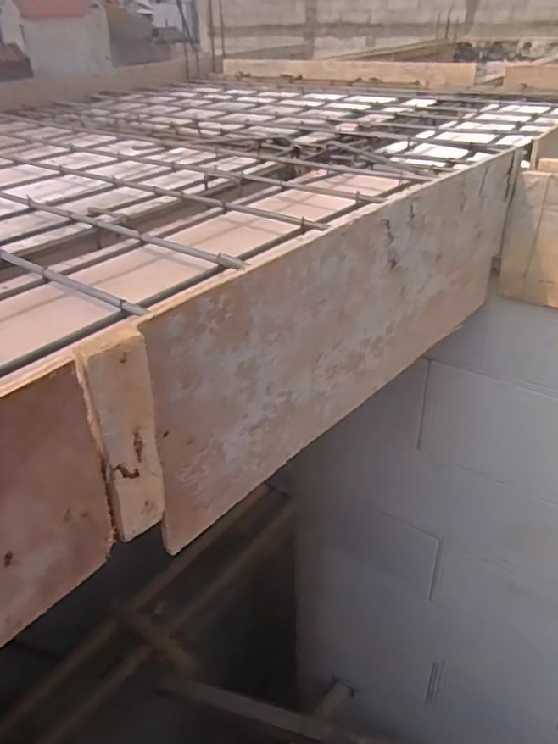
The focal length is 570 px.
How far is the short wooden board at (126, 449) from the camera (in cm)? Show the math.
Endpoints: (109, 339), (146, 530)
Actual span ≈ 12.2 cm
Span in pixels = √((146 − 109)² + (530 − 339)²) = 195 px
Distance from the camera = focal length × actual span / span in pixels = 570 × 12.2 / 195 = 35.7 cm
